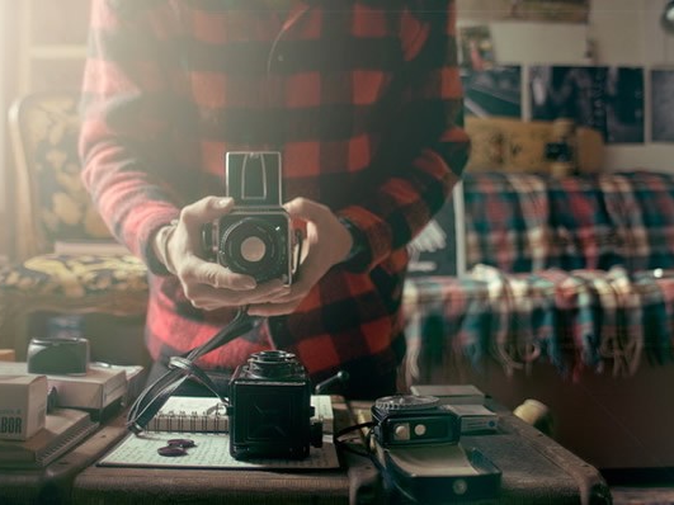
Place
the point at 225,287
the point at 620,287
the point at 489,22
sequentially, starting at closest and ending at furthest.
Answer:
the point at 225,287 → the point at 489,22 → the point at 620,287

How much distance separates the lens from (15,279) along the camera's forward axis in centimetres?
130

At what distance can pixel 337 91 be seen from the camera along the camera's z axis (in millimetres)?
912

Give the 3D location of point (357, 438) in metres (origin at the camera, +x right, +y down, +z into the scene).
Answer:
(0.02, 0.16, 0.68)

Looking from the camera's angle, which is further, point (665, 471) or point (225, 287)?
point (665, 471)

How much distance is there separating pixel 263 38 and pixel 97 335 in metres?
0.62

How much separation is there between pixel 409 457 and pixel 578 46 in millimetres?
888

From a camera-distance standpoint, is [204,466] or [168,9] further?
[168,9]

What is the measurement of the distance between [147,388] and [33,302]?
0.67 metres

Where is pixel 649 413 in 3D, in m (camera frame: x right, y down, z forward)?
(0.56, 0.29, 1.42)

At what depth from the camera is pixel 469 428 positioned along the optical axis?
2.37 feet

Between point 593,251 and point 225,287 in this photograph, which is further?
point 593,251

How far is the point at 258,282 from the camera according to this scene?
770mm

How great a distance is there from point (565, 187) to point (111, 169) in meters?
1.28

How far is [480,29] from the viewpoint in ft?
4.58

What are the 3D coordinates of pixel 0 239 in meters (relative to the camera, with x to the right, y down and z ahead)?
(-0.51, -0.02, 1.21)

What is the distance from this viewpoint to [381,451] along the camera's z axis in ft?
2.00

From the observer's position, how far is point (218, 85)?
2.97ft

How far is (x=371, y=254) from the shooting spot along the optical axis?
869 mm

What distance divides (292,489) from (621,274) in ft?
4.10

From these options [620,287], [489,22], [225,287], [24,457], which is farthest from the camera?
[620,287]

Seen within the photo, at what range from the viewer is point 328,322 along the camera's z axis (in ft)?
3.03

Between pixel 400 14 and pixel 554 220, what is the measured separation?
41.2 inches
